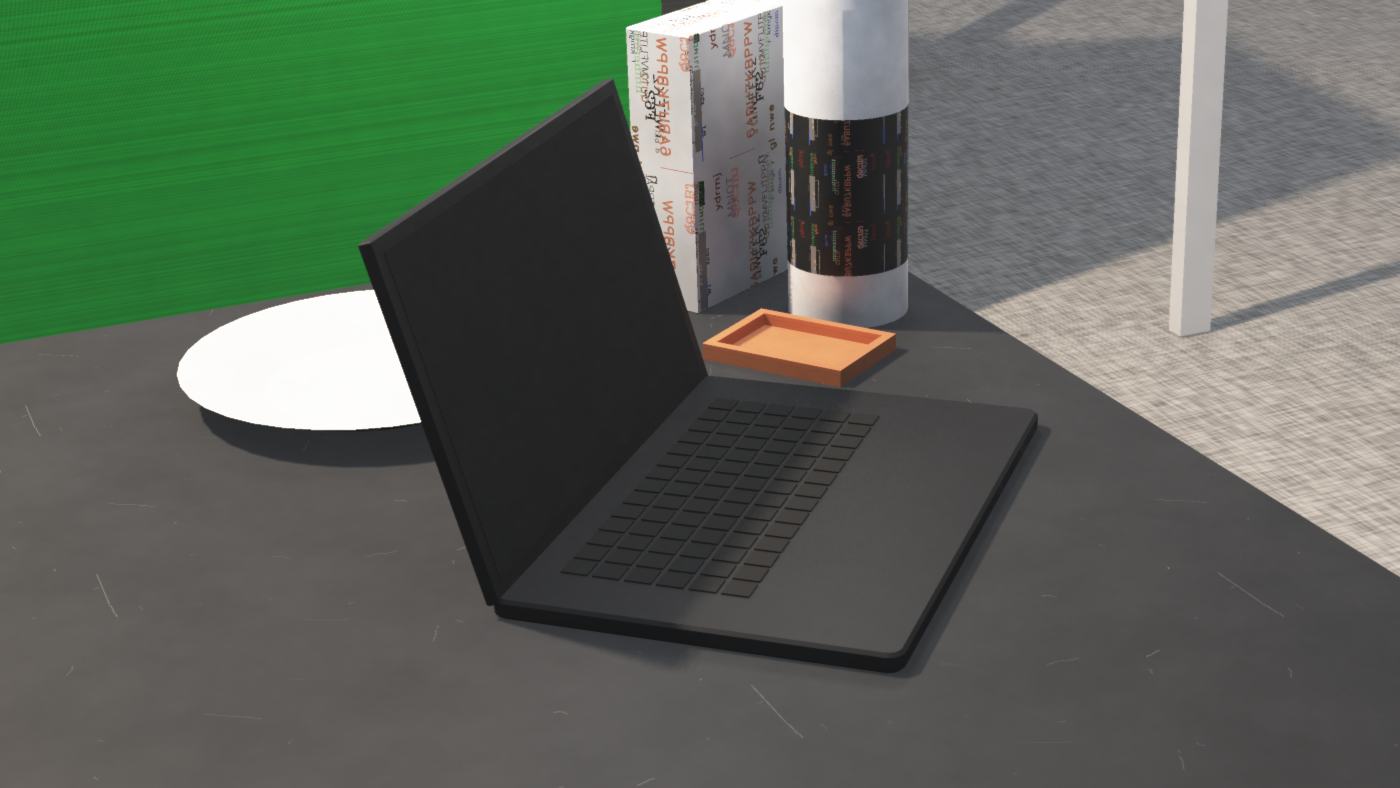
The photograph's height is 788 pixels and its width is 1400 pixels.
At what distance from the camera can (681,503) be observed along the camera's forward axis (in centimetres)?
137.6

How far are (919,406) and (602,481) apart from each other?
229 millimetres

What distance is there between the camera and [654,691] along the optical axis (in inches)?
47.09

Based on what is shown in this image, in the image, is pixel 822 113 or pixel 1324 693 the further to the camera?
pixel 822 113

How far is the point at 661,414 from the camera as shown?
1.493 meters

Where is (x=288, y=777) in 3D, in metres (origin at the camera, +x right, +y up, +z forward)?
(-0.200, -0.186, 1.130)

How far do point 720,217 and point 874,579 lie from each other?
49.6cm

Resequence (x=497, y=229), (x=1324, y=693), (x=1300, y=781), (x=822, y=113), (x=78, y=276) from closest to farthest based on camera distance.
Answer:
(x=1300, y=781), (x=1324, y=693), (x=497, y=229), (x=822, y=113), (x=78, y=276)

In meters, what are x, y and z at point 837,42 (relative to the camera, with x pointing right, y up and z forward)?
(0.094, 0.241, 1.595)

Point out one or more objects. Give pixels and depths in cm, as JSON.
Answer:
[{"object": "box", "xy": [714, 141], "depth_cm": 168.4}]

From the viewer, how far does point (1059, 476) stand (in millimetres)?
1426

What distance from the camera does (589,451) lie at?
1394 millimetres

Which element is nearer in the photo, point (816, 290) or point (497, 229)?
point (497, 229)

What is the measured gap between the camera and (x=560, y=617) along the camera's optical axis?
1260 millimetres

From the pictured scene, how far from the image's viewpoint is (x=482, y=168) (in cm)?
133.4

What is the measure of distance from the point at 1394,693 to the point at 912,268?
2604mm

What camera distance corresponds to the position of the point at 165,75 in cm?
203.3

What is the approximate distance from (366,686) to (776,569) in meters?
0.238
